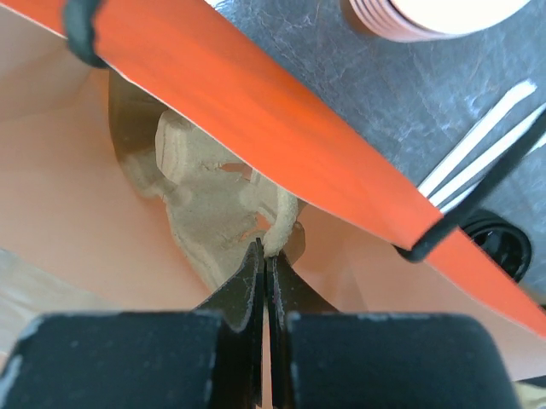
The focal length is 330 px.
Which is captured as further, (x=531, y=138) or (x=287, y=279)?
(x=531, y=138)

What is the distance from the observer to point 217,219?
0.192 metres

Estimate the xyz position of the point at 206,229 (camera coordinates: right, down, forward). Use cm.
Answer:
(-3.7, 1.4, 19.0)

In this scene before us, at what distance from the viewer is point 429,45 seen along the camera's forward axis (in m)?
0.304

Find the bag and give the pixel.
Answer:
[255, 129]

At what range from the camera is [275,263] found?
117mm

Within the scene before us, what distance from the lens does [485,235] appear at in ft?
1.086

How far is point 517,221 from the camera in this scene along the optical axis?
0.367m

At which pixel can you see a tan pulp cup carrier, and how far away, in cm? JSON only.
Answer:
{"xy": [205, 187], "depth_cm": 19.2}

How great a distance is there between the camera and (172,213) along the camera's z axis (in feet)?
0.644

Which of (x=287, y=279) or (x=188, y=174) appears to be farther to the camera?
(x=188, y=174)

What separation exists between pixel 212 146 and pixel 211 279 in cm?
7.0

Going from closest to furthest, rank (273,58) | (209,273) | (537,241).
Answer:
(209,273)
(273,58)
(537,241)

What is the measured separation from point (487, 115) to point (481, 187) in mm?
75

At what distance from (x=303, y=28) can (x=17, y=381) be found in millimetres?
326

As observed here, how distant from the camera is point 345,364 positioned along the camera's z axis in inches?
1.22

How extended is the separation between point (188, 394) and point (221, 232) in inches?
6.31

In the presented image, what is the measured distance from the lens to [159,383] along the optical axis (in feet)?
0.098

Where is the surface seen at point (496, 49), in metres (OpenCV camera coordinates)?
(0.209, -0.144, 0.306)
